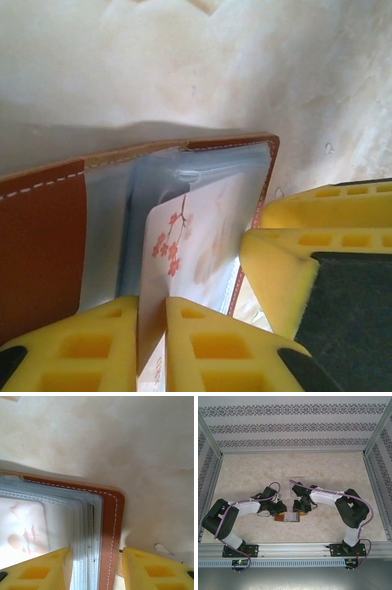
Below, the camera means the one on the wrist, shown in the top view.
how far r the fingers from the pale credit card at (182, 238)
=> 2.2cm.
